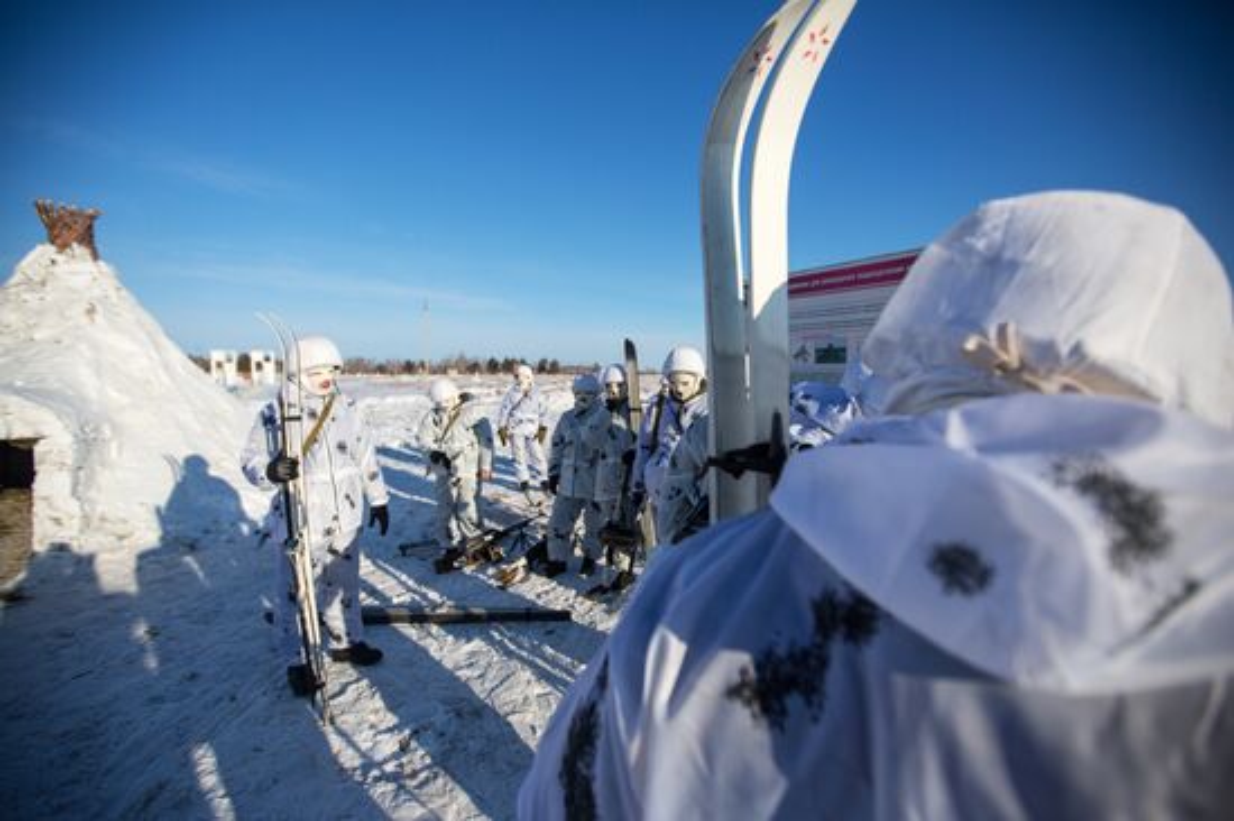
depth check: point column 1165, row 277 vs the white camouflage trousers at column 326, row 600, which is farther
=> white camouflage trousers at column 326, row 600
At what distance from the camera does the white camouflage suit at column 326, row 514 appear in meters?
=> 3.34
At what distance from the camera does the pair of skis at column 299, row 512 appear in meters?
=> 3.07
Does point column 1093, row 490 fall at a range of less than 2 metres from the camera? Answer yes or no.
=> Yes
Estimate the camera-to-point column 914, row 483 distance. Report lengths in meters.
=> 1.09
